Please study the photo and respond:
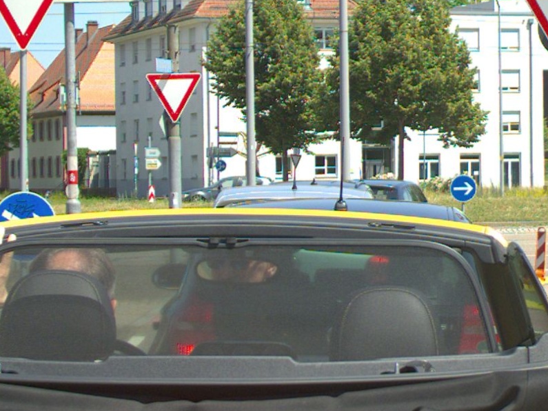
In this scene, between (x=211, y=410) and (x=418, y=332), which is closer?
(x=211, y=410)

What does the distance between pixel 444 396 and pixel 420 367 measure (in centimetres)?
83

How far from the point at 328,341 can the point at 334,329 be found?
27mm

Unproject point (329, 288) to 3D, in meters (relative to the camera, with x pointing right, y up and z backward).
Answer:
(0.11, -0.16, -4.64)

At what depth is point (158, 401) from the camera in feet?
12.7

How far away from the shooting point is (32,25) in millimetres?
21468

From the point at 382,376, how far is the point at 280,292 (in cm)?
26

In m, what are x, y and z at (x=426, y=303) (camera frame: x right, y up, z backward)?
(0.30, -0.19, -4.63)

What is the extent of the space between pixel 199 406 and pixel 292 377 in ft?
2.73

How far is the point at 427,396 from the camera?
3776mm

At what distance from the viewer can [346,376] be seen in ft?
15.3

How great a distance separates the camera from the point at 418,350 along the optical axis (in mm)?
4628

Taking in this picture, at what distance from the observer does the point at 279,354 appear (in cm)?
464

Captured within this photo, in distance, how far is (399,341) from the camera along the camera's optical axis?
15.2ft

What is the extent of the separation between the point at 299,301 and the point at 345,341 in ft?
0.39

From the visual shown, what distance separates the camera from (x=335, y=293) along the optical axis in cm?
464

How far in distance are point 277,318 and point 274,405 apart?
779 mm

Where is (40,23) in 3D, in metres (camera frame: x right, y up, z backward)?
(-2.10, 1.63, -21.35)

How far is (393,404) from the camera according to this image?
3.76m
